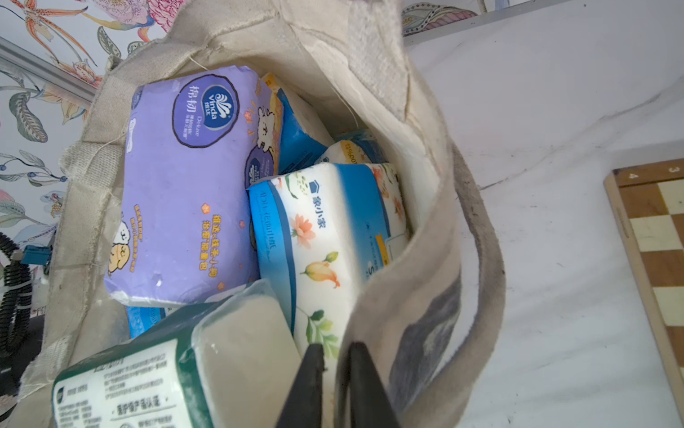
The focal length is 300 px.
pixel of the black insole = not found
the lilac pack observed depth = 7 inches
